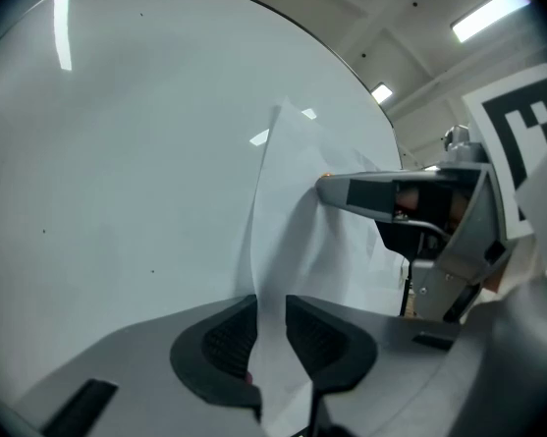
**Is the spot at pixel (374,255) nearer to the camera than the spot at pixel (186,277), or the other way round?**
the spot at pixel (186,277)

**Need depth of the spot at pixel (407,183) from the camera. In centimeters, please. A rough figure will do. Spell it out.**
eight centimetres

**Say the depth of the spot at pixel (342,300). In centimeters, please. A rough figure will do. Spell it out.**
sixteen centimetres

**What is the distance between the camera and the spot at pixel (189,269)? In centimeters, please. A rough figure will do. Spell it out.**
eight centimetres

**the camera and the spot at pixel (299,241) less than 30 centimetres apart?**
yes

**Taking depth into account, what's the distance between the spot at pixel (364,135) and the spot at pixel (299,241)? In centimeters, please. A rough figure will do. Spell it out.**
twenty-eight centimetres

